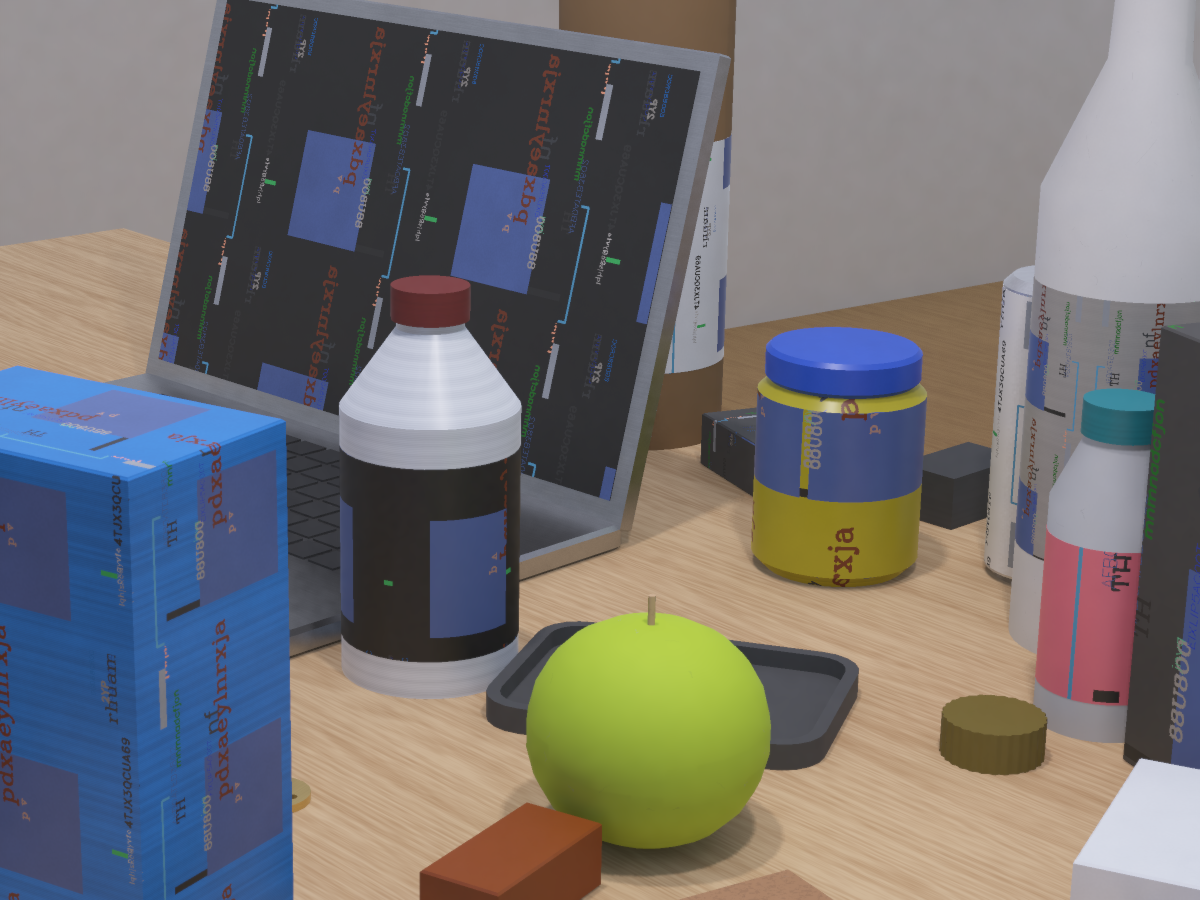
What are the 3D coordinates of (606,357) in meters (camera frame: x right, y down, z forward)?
(0.003, -0.042, 1.137)

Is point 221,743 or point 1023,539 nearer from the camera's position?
point 221,743

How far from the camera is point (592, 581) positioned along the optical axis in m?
1.090

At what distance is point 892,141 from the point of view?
13.933 ft

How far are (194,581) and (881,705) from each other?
367mm

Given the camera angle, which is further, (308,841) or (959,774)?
(959,774)

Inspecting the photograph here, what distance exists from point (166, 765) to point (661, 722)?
18.5 centimetres

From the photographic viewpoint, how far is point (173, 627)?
0.670 meters

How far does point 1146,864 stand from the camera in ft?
2.583

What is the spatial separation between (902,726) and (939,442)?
261.5cm

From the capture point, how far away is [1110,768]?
91.3 cm

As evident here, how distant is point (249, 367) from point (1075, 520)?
1.713 feet

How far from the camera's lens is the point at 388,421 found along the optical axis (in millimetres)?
933

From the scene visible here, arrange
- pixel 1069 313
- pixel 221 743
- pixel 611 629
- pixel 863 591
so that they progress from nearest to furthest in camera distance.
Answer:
pixel 221 743 → pixel 611 629 → pixel 1069 313 → pixel 863 591

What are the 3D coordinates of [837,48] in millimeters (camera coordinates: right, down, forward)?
(388, -655, 4120)

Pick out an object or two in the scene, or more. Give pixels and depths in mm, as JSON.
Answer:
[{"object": "jar", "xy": [839, 456], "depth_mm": 1066}]

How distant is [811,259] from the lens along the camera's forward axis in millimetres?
4201

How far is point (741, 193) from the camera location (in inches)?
160.29
